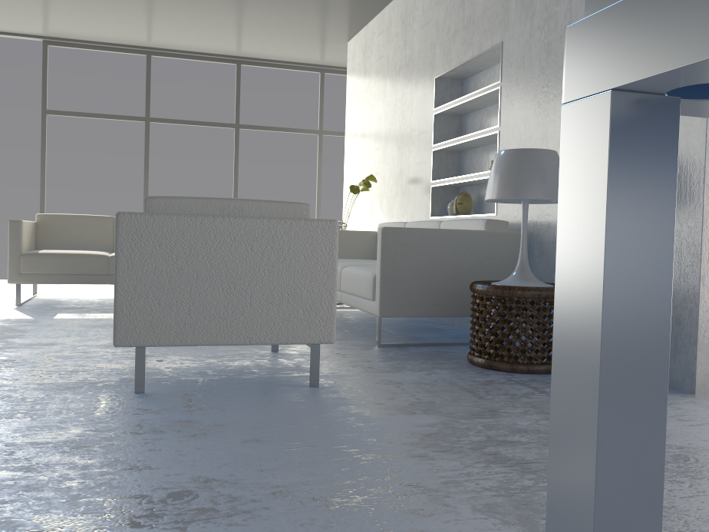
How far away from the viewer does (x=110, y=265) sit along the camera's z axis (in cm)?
480

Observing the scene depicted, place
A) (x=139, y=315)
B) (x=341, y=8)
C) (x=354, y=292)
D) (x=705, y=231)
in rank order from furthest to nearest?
(x=341, y=8)
(x=354, y=292)
(x=705, y=231)
(x=139, y=315)

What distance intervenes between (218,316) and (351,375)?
0.63 m

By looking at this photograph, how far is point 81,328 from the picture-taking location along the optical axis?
3.68m

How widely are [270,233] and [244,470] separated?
97cm

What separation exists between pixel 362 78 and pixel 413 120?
1.44 meters

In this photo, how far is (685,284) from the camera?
2.54m

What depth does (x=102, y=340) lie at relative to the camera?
3.29m

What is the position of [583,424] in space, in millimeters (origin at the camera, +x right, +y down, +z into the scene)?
(288, 199, 863)

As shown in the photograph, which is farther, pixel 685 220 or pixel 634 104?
pixel 685 220

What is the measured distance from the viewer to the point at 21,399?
210 centimetres

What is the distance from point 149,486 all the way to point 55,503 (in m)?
0.18

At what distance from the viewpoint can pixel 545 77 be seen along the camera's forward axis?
344 cm

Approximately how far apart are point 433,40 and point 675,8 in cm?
426

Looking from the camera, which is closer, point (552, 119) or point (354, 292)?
point (552, 119)

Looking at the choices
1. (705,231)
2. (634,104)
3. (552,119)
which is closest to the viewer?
(634,104)

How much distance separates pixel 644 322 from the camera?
0.85 m

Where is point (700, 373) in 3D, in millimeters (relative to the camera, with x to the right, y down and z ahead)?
(1255, 390, 2497)

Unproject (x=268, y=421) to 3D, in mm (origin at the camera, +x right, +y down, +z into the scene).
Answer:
(-245, 444, 1951)

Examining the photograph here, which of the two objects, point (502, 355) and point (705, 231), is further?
point (502, 355)

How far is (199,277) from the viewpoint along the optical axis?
2253mm

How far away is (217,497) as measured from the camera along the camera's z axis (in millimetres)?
1374

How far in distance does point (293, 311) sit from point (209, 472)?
2.96 feet
